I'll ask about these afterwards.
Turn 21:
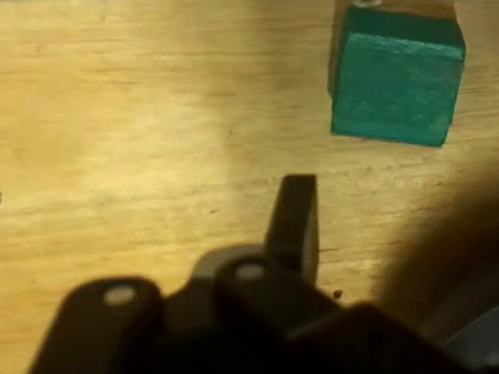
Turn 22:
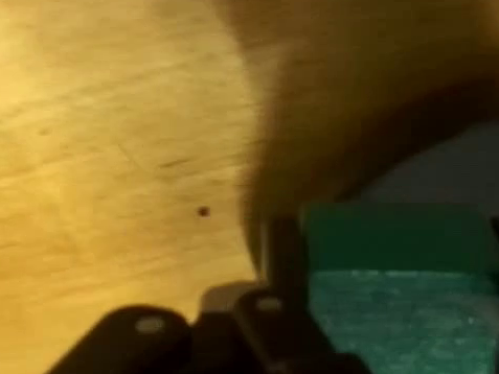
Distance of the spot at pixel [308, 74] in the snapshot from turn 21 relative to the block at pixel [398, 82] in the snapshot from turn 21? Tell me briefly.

roughly 49 mm

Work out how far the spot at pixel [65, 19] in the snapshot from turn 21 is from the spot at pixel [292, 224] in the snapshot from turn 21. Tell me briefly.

approx 156 mm

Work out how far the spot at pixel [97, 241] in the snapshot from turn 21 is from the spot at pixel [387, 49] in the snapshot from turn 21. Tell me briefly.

About 153 mm.

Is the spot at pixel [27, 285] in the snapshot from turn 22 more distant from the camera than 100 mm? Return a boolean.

true

